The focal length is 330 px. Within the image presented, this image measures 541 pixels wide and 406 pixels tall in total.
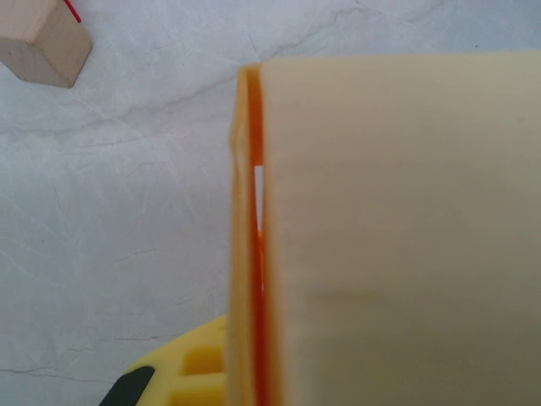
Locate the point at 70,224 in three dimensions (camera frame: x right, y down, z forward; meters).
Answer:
(-0.086, 0.009, 0.144)

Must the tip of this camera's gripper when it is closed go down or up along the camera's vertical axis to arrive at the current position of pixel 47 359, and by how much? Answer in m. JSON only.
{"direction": "down", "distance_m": 0.024}

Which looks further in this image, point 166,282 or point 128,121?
point 128,121

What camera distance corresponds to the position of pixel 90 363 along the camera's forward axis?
124 millimetres

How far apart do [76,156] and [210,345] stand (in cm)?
12.7

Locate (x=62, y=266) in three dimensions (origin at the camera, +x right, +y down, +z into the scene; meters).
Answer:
(-0.085, 0.026, 0.138)

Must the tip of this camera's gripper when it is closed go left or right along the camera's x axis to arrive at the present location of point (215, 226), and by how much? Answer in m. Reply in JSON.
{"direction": "left", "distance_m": 0.022}

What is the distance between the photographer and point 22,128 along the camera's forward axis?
163mm

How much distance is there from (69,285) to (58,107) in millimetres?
92

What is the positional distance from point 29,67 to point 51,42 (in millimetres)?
19

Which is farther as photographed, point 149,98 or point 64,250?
point 149,98

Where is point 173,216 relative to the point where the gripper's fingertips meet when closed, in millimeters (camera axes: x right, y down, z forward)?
(-41, -30, 52)

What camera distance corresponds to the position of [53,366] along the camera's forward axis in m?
0.124

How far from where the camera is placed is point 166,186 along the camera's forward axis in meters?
0.149

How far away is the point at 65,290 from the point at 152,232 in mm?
41

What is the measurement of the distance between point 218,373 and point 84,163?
0.415ft

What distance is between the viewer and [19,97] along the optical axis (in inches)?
6.69

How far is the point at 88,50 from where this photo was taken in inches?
6.96

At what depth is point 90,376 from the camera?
12.3cm

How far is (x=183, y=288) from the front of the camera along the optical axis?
133 millimetres

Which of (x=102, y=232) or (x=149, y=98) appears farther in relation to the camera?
(x=149, y=98)

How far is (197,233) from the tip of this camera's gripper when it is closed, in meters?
0.061

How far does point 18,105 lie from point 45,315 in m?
0.109

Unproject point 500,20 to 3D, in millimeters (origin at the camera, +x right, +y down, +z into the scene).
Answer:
(127, -99, 178)

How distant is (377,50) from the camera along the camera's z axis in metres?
0.173
